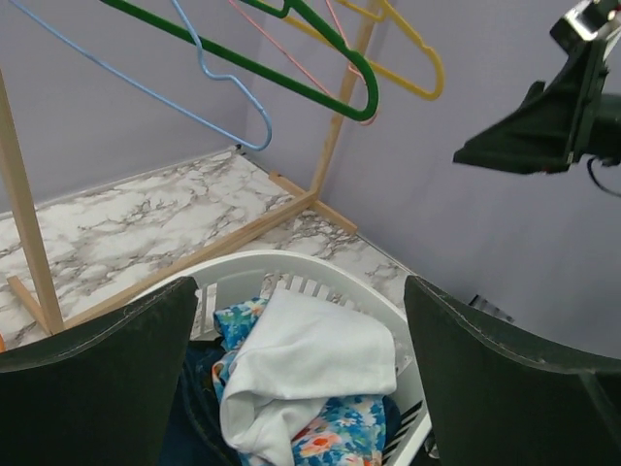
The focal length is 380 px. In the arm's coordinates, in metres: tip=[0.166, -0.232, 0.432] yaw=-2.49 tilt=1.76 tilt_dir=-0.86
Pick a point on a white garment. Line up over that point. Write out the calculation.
White garment: pixel (310, 360)
Where the gripper would land: below the picture
Gap right in the picture ≈ 0.072 m
Gap up in the picture ≈ 0.130 m
Picture right, in the arm's axes = (cos(yaw), sin(yaw)) = (cos(-2.49), sin(-2.49)) = (-0.795, -0.606)
Picture up, in the arm's axes = (-sin(yaw), cos(yaw)) = (0.606, -0.795)
Move = gap right × picture right + gap up × picture up = 0.072 × (-0.795, -0.606) + 0.130 × (0.606, -0.795) = (0.022, -0.147) m
Target = tip + move = (0.166, -0.232) + (0.022, -0.147) = (0.188, -0.379) m
Distance to move = √(0.022² + (-0.147)²) = 0.149 m
Lined up before the move (within 0.02 m)? 0.149 ≥ 0.02, so no
